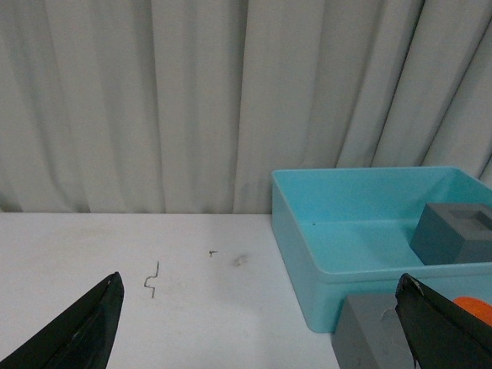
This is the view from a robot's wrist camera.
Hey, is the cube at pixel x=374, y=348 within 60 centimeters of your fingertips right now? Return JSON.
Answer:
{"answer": true}
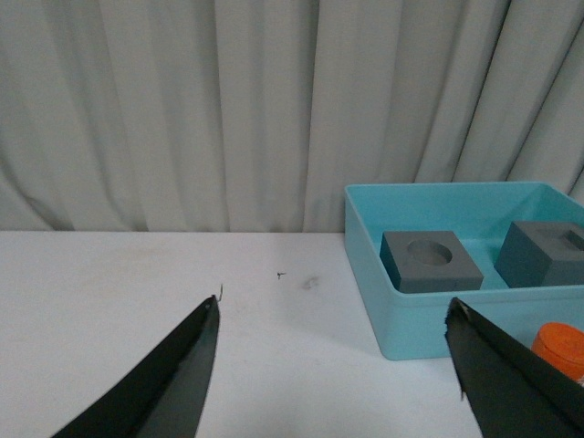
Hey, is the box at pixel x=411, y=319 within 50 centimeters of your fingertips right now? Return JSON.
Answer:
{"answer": true}
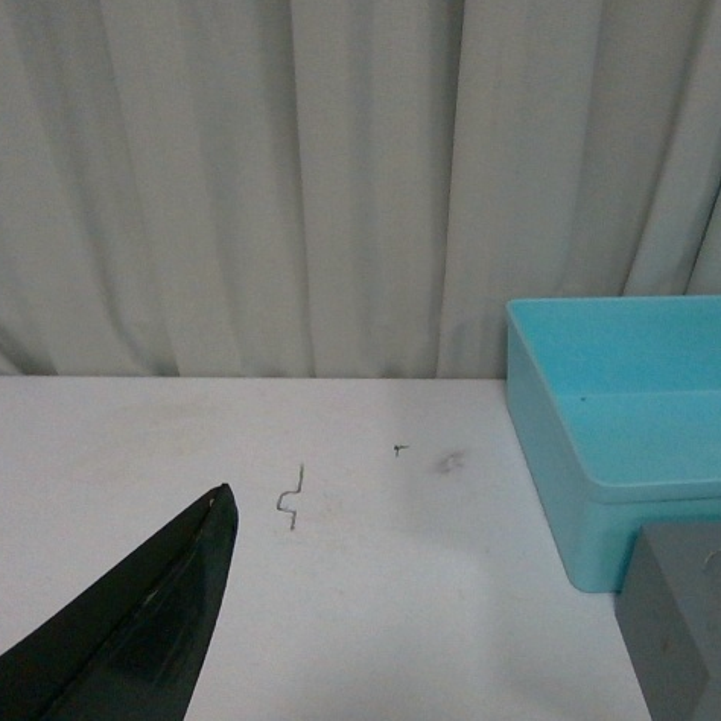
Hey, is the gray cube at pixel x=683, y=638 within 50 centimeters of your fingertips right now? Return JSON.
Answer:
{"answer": true}
